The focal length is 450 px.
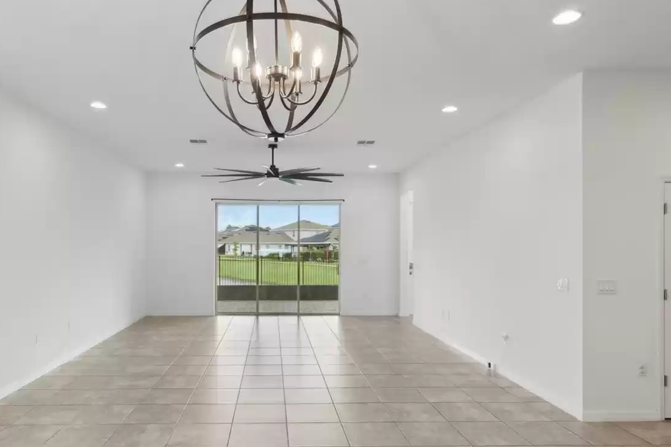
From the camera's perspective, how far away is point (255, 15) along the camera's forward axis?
1482mm

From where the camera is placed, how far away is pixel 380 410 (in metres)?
3.98

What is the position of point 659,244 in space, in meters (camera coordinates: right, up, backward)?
(2.69, -0.19, -4.14)

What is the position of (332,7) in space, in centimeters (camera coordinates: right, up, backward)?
(-3, 129, -283)

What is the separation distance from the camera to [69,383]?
14.3 ft

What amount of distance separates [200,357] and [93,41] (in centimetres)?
391

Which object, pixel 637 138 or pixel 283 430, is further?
pixel 637 138

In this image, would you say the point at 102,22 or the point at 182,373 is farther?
the point at 182,373

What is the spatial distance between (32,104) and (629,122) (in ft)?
18.4

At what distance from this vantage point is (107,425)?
3.37 m

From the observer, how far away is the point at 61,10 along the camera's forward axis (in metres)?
2.70

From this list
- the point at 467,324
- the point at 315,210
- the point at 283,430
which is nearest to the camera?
the point at 283,430

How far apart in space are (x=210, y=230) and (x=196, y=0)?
21.9ft

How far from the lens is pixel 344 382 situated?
15.6ft

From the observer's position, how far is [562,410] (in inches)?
164

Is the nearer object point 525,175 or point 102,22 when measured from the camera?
point 102,22

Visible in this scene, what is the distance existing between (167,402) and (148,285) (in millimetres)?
5330

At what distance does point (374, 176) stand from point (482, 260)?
415 centimetres

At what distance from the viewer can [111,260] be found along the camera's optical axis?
22.2ft

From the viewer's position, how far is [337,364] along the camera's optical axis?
5510 mm

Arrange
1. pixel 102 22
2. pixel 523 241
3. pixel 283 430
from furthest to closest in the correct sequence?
pixel 523 241
pixel 283 430
pixel 102 22

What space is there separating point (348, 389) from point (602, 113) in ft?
11.0

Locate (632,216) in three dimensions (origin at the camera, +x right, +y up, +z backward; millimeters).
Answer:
(2458, 39, -4125)
